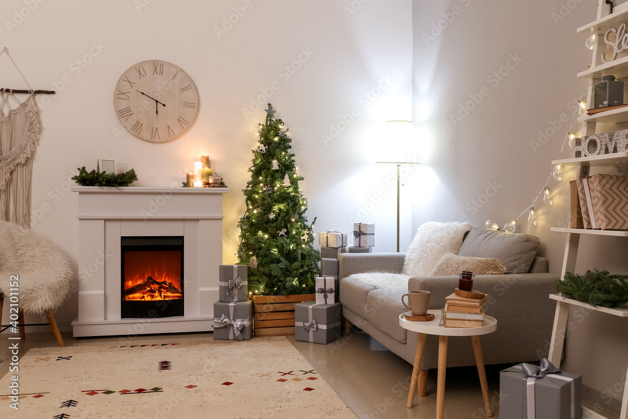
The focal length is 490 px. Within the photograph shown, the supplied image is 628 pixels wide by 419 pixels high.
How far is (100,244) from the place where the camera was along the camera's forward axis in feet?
12.6

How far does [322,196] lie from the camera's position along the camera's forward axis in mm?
4586

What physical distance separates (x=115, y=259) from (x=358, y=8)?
10.3ft

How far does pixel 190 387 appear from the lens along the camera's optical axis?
8.73ft

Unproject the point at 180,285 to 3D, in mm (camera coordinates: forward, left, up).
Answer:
(4039, 1097, -625)

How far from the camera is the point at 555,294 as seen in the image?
2408 millimetres

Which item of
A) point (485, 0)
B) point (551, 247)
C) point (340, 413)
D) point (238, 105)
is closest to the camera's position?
point (340, 413)

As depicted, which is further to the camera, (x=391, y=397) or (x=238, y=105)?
(x=238, y=105)

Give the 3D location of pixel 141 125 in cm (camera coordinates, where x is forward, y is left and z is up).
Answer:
(420, 147, 72)

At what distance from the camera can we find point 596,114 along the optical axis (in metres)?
2.17

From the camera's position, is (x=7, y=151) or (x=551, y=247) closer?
(x=551, y=247)

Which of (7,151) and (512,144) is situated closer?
(512,144)

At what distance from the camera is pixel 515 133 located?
10.4 ft

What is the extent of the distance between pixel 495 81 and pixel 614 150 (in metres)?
1.48

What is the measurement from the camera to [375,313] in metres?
2.98

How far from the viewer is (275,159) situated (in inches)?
162

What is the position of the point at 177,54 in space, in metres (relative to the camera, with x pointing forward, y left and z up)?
(4.28, 1.19, 1.35)

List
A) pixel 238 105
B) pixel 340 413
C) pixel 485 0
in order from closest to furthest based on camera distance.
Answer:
1. pixel 340 413
2. pixel 485 0
3. pixel 238 105

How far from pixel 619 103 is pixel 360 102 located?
2768mm

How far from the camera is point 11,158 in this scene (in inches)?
155

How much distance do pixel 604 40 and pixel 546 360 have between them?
57.4 inches

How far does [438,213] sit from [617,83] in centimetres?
222

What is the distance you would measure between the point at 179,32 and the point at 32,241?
2105 millimetres
